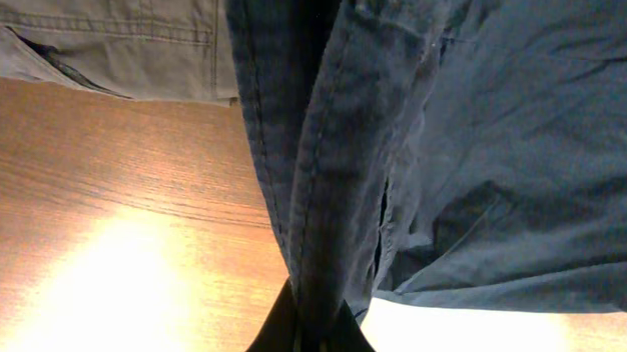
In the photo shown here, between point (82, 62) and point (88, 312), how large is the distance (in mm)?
262

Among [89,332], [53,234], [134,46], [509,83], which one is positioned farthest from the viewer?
[89,332]

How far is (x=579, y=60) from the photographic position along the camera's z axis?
26.2 cm

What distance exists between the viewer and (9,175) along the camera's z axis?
0.294m

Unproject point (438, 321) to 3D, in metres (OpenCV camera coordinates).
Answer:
(0.134, 0.157, 0.347)

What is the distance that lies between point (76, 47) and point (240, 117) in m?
0.123

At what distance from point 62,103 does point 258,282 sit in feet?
0.784

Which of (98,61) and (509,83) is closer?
(98,61)

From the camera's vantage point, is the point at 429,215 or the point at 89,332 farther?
the point at 89,332

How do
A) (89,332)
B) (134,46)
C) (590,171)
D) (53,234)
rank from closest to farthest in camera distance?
(134,46), (590,171), (53,234), (89,332)

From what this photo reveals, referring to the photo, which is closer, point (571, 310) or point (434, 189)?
point (434, 189)

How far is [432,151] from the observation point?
0.277 meters

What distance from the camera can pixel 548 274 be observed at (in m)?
0.304

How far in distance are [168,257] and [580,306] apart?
40.7cm

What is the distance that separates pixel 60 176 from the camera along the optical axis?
294 millimetres

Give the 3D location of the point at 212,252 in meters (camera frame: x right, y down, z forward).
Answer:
(-0.099, 0.075, 0.319)

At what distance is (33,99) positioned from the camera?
27.3 centimetres

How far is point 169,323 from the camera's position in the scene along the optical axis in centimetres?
34.5

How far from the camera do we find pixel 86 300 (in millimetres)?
335

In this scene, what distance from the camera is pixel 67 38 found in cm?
22.2

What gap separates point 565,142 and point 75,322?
512 millimetres

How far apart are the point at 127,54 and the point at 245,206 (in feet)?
0.503

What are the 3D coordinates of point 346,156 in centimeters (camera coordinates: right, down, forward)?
(0.9, -0.5, 8.8)
